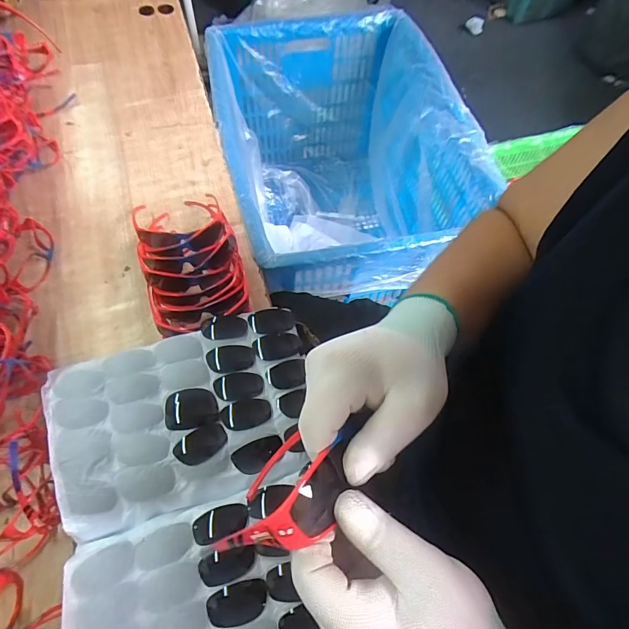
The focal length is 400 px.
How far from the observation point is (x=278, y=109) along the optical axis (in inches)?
45.65

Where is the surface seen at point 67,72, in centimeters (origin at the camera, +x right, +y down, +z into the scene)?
(-50.0, -48.5, 84.7)

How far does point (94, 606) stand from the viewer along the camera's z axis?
1.111 ft

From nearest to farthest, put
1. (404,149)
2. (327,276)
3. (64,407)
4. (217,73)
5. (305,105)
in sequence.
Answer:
(64,407) < (327,276) < (217,73) < (404,149) < (305,105)

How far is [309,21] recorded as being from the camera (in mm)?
1014

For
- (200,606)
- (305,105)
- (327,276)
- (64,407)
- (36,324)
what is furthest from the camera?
(305,105)

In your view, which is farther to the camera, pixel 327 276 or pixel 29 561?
pixel 327 276

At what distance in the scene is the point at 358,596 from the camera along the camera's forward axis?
193 millimetres

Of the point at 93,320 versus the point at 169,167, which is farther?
the point at 169,167

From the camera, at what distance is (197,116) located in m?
0.83

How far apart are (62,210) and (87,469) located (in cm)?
50.0

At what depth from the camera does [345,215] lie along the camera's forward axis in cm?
122.2

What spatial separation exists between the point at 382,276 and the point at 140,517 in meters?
0.55

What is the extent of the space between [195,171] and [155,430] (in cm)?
50.9

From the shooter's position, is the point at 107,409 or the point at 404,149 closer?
the point at 107,409

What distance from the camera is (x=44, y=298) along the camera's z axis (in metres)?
0.61

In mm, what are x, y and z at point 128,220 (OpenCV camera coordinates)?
(-316, -156, 689)

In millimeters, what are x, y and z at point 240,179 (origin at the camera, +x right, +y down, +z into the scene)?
(-135, -243, 751)

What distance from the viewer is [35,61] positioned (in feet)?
2.93

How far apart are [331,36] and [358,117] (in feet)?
0.72

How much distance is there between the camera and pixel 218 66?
0.87 m

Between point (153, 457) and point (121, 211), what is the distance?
0.47m

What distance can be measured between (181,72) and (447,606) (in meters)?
1.02
